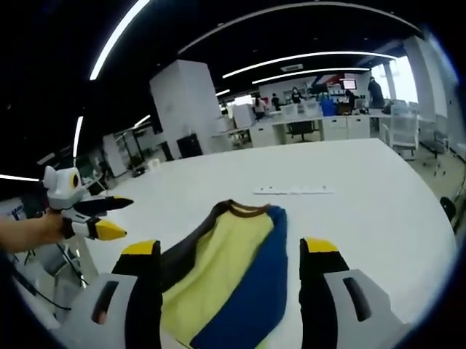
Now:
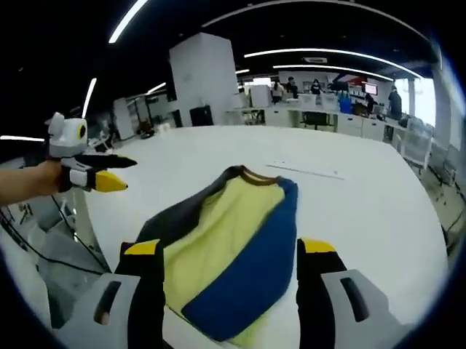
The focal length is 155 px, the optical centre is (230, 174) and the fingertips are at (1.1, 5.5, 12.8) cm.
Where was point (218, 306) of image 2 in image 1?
[221, 337]
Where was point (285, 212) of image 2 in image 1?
[275, 242]
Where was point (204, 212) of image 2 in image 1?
[198, 253]
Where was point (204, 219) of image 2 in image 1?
[200, 260]
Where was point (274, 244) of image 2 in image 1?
[268, 275]
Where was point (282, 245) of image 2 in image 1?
[276, 275]
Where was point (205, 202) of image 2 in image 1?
[198, 242]
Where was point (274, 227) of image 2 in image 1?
[266, 258]
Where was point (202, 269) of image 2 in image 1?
[201, 308]
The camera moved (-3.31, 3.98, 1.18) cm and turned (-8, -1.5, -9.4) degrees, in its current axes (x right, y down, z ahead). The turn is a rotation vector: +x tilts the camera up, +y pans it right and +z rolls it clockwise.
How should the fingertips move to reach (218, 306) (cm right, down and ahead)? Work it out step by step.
In image 1: (221, 337)
Lens distortion: too large to triangulate
Estimated depth ≈ 16.6 cm
Right of the camera ≈ -1.7 cm
Down from the camera ≈ 19.6 cm
Offset = (right, down, depth) - fingertips = (-1.7, 19.6, 16.6) - (1.1, 5.5, 12.8) = (-2.8, 14.1, 3.8) cm
Would closing now pinch that exact spot? no
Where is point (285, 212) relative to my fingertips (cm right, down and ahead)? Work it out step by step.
In image 1: (275, 242)
Lens distortion: small
Without the rotation = (275, 242) rotated by (8, 1.5, 9.4) degrees = (267, 224)
Parallax in x = 267 - 285 = -18 px
Pixels from centre = 267 - 230 = 37 px
Depth = (focal length · move right - pixels from centre · move ahead) / parallax = (155 · (-3.31) - 37 · 1.18) / (-18) = (-513.05 - 43.66) / (-18) = -556.71 / (-18) = 30.9 cm
Right of the camera ≈ 11.7 cm
Down from the camera ≈ 8.1 cm
Offset = (right, down, depth) - fingertips = (11.7, 8.1, 30.9) - (1.1, 5.5, 12.8) = (10.6, 2.6, 18.1) cm
Would closing now pinch that exact spot? no
